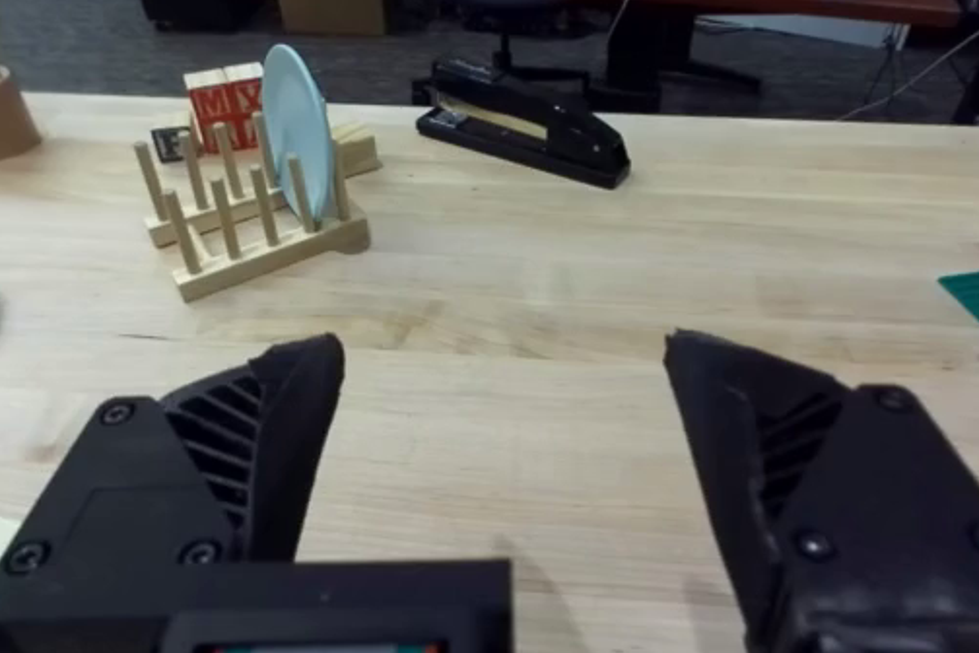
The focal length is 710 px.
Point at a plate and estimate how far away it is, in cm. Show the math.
Position in the image: (294, 105)
Edge pixels: (284, 46), (311, 211)
Size in the image = sqrt((311 - 284)**2 + (211 - 46)**2) = 167 px
Real size ~ 10.2 cm
Depth = focal length * real size / size in the image = 710 * 10.2 / 167 = 43.4 cm
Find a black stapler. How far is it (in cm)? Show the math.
Position in the image: (498, 115)
Edge pixels: (434, 95), (626, 151)
Size in the image = sqrt((626 - 434)**2 + (151 - 95)**2) = 200 px
Real size ~ 16.6 cm
Depth = focal length * real size / size in the image = 710 * 16.6 / 200 = 58.9 cm
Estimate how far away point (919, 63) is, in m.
2.745
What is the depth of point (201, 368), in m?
0.396
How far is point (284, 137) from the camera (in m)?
0.469
